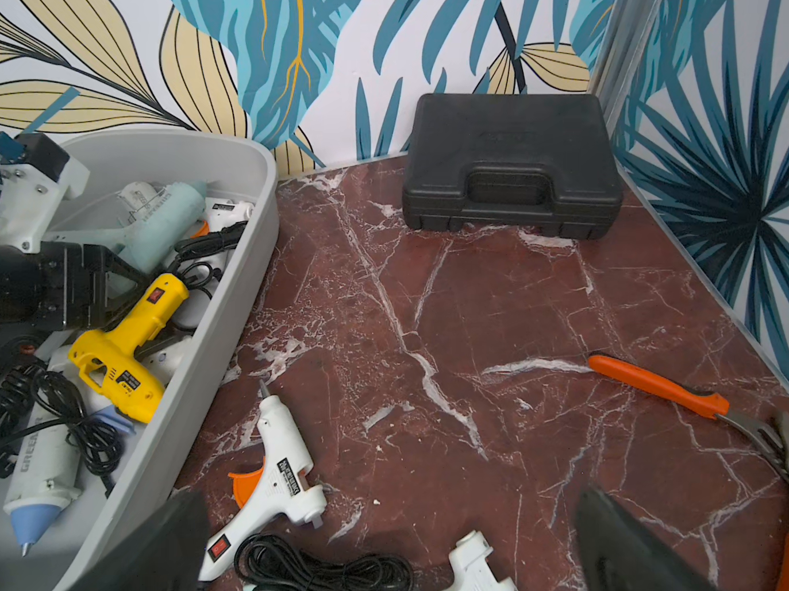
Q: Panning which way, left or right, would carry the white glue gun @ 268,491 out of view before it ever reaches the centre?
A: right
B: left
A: A
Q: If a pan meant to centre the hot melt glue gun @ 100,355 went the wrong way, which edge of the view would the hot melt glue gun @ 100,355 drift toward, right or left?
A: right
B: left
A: B
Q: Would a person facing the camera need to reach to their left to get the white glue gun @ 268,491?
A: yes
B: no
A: B
